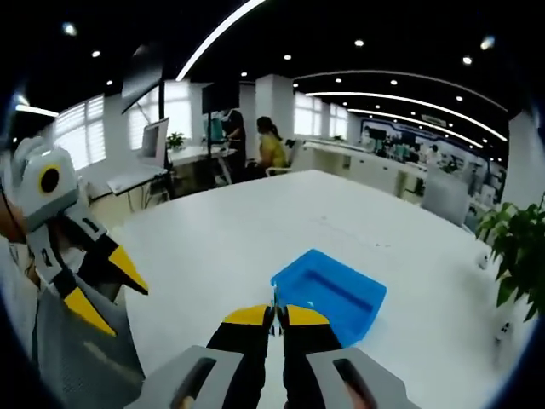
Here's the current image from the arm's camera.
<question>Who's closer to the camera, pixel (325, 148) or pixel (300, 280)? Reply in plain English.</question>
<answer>That would be pixel (300, 280).</answer>
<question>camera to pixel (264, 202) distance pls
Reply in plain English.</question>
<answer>I'd say 66.9 centimeters.</answer>
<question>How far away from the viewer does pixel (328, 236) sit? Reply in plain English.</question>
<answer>I'd say 48.4 centimeters.</answer>
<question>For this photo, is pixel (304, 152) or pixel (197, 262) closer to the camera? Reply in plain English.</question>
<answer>Looks like pixel (197, 262).</answer>
